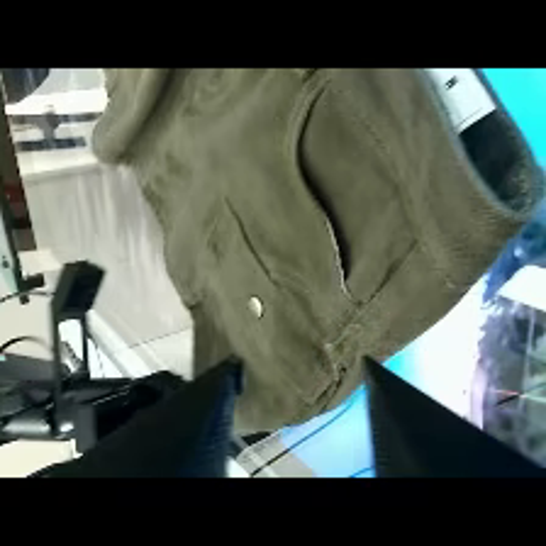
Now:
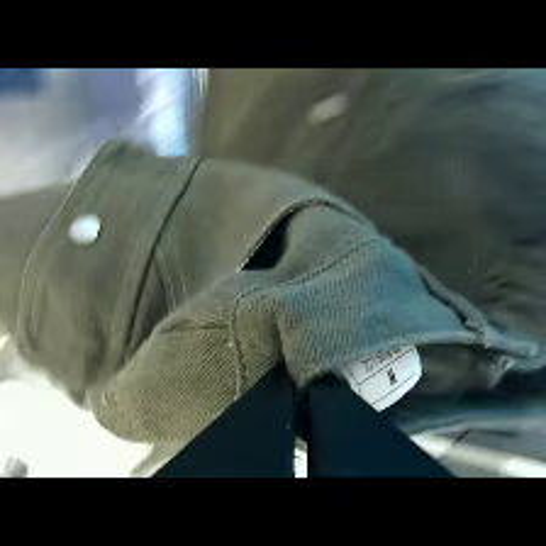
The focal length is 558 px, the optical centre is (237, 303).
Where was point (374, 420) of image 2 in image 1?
on the gripper
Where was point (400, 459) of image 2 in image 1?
on the gripper
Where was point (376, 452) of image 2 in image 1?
on the gripper
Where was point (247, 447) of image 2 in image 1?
on the gripper
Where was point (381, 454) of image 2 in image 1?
on the gripper
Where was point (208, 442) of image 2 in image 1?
on the gripper
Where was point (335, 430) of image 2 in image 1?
on the gripper
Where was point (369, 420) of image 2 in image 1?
on the gripper
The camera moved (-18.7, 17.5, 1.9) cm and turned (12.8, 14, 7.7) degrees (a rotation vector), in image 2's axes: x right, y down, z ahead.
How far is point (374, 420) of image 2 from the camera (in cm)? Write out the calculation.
Match in image 1: it moves with the camera, so can't triangulate
Estimated depth ≈ 12.0 cm
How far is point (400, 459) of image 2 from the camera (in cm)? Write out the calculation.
Match in image 1: it moves with the camera, so can't triangulate
Estimated depth ≈ 10.4 cm
